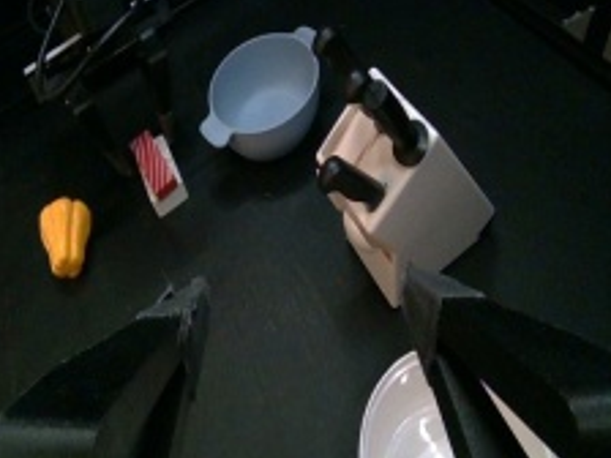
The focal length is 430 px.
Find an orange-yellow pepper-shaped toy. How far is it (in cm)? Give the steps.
Location: (64, 224)
Endpoints: (42, 237), (85, 237)
Span in pixels = 85 − 42 = 43 px
Actual span ≈ 4.3 cm
Depth = focal length × actual span ÷ span in pixels = 430 × 4.3 ÷ 43 = 43.0 cm
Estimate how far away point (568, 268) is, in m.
0.33
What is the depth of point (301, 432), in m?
0.32
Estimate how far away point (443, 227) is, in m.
0.31
